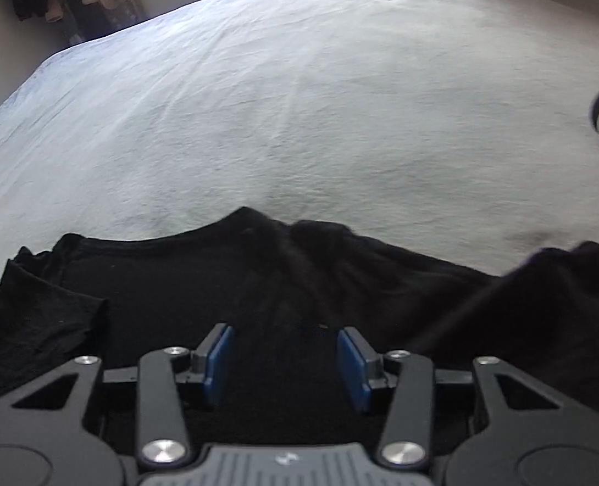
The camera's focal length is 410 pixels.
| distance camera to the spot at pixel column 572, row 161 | 239 mm |
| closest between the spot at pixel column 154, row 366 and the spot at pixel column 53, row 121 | The spot at pixel column 154, row 366 |
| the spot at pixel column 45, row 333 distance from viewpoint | 261 mm |
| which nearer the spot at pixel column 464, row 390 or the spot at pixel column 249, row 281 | The spot at pixel column 464, row 390 |
